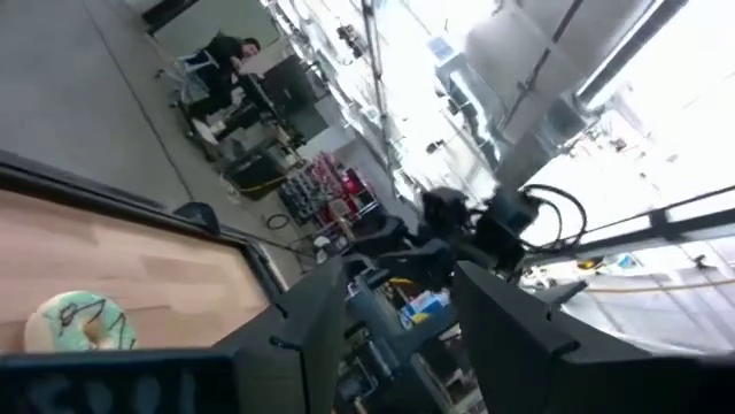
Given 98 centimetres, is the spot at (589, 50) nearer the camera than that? No
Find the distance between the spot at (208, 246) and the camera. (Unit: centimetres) 50.4 centimetres
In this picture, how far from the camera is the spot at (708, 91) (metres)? 1.819 metres
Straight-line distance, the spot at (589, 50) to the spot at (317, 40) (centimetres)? 254.4 centimetres
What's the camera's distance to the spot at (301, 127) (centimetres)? 355.2 centimetres
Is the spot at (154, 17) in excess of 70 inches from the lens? Yes
